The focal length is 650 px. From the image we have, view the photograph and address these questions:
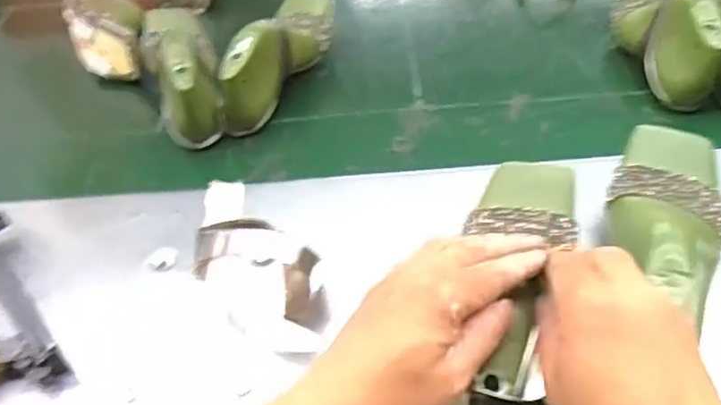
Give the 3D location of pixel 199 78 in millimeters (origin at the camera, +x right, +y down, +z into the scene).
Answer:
(-174, -134, 697)

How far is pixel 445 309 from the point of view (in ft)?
1.059

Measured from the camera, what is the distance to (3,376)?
1.575 feet

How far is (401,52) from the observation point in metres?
0.821

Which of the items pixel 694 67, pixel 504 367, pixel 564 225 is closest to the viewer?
pixel 504 367

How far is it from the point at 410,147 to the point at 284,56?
178 millimetres

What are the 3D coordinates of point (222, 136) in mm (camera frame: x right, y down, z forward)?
(-155, -74, 723)

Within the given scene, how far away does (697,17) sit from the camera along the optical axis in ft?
2.188

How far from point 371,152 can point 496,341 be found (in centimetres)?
38.6

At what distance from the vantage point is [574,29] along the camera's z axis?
86.9 centimetres

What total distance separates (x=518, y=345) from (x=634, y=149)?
236mm

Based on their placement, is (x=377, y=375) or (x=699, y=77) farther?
(x=699, y=77)

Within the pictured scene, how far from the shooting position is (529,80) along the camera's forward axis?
768mm

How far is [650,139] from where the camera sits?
521 millimetres

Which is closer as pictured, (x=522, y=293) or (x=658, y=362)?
(x=658, y=362)

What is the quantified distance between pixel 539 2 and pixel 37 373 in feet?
2.838

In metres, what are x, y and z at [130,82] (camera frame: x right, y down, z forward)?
(-0.294, -0.153, 0.822)

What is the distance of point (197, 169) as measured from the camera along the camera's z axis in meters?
0.710

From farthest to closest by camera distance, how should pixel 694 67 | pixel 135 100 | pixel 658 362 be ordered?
pixel 135 100 → pixel 694 67 → pixel 658 362

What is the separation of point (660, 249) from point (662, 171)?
0.139 meters

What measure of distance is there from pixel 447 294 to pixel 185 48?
48.6 cm

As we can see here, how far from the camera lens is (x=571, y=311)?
31.8cm

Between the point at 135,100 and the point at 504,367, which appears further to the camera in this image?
the point at 135,100
